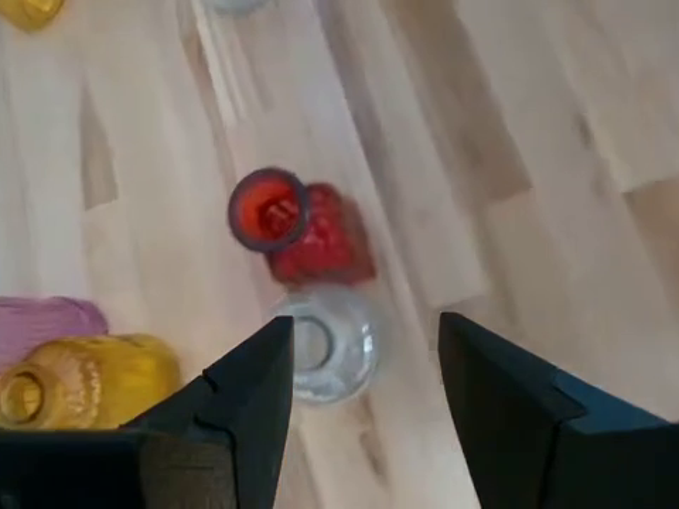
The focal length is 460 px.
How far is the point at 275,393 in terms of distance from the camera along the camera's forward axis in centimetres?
8.2

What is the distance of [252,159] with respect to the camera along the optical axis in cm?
32.0

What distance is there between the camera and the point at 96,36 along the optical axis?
36.7cm

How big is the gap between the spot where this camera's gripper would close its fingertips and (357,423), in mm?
189

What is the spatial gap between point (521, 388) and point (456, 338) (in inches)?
0.90

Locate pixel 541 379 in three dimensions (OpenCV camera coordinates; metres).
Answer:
(0.032, 0.020, 0.073)

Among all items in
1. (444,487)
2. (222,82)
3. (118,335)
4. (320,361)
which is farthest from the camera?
(222,82)

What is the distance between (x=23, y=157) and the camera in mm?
364

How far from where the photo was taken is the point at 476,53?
0.298 meters

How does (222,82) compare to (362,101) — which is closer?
(362,101)

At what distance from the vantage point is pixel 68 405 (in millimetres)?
234

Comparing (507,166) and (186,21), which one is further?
(186,21)

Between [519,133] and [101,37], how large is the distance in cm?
33.2

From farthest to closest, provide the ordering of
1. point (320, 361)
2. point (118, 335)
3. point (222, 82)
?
1. point (222, 82)
2. point (118, 335)
3. point (320, 361)

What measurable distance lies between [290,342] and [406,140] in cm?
23.2

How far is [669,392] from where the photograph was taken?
248 mm

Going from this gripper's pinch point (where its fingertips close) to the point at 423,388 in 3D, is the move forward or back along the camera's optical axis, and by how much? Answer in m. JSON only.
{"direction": "forward", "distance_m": 0.165}

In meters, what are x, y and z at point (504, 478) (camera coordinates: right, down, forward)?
(0.027, 0.037, 0.075)

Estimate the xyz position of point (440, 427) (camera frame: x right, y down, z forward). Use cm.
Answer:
(5.9, 10.1, 26.9)

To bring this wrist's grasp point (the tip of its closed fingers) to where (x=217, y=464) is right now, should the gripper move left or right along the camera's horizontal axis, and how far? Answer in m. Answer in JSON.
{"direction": "left", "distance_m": 0.022}

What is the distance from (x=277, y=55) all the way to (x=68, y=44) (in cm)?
18.9

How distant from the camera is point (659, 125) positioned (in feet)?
0.881

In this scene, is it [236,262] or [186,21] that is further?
[186,21]

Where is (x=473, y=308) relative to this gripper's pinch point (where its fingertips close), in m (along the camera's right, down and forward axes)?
(0.072, 0.013, 0.166)

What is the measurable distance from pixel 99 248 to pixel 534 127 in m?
0.311

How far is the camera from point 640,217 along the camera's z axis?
0.264m

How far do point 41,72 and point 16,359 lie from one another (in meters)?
0.252
